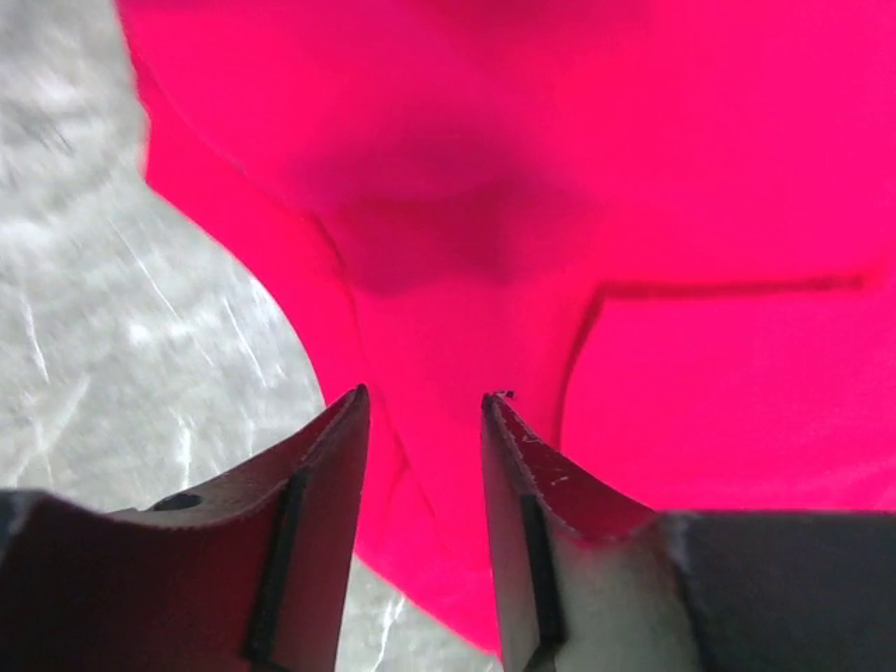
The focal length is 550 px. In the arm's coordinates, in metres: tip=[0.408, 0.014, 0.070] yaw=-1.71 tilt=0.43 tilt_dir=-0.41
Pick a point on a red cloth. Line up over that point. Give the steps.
Red cloth: at (611, 210)
Spot straight below the gripper: (412, 317)
Offset right in the image: about 0.068 m
Offset up in the image: about 0.038 m
Image right, in the arm's axes = (cos(yaw), sin(yaw)) = (cos(-1.71), sin(-1.71)) = (-0.139, -0.990)
Image up, in the arm's axes = (-sin(yaw), cos(yaw)) = (0.990, -0.139)
Move = offset right * image right + offset up * image up = 0.068 * (-0.139, -0.990) + 0.038 * (0.990, -0.139) = (0.028, -0.073) m
Goal = tip + move = (0.408, 0.014) + (0.028, -0.073) = (0.436, -0.059) m
Distance to move = sqrt(0.028^2 + (-0.073)^2) = 0.078 m
Lined up already (within 0.02 m)? 0.078 >= 0.02, so no
